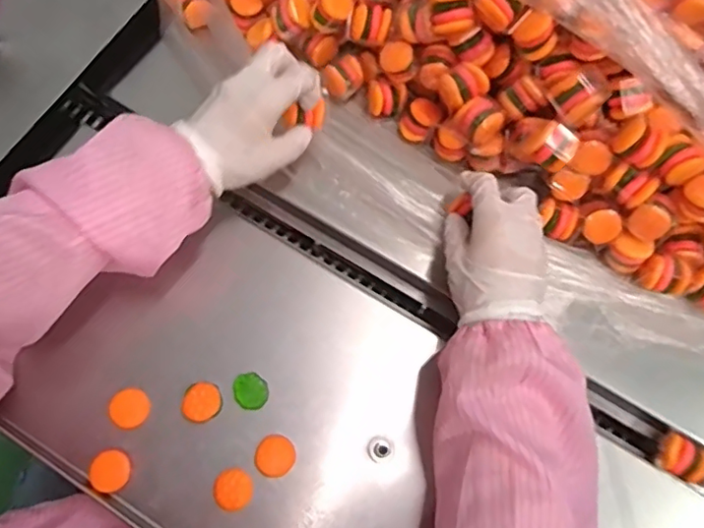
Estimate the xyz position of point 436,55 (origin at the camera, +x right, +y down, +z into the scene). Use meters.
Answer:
(0.069, -0.170, 0.471)

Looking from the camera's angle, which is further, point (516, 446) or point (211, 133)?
point (211, 133)

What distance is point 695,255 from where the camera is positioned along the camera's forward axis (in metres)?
0.461

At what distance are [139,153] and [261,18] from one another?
21.2 centimetres

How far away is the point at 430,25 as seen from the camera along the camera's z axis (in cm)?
44.3

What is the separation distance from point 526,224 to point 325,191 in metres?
0.166

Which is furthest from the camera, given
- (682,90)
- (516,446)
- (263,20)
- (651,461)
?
(263,20)

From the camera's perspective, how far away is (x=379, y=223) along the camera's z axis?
48.2 cm

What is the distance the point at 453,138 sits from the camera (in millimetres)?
484

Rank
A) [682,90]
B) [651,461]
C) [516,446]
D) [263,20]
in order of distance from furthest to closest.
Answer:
[263,20], [651,461], [682,90], [516,446]

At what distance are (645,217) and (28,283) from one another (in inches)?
17.24

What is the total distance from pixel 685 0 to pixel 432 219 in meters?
0.234

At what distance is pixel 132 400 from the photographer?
1.356 feet

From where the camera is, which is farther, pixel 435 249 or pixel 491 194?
pixel 435 249

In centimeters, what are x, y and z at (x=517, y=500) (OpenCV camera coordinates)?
(9.5, 13.7, 33.4)

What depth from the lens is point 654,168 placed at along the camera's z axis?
0.436 metres

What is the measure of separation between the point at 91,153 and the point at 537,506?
348 mm

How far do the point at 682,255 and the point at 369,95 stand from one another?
0.932ft

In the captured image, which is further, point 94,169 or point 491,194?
point 491,194

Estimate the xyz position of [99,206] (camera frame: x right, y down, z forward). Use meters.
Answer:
(-0.163, -0.037, 0.363)

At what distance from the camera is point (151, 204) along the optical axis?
369mm

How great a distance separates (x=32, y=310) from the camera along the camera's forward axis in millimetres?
364

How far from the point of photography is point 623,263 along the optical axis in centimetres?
47.1
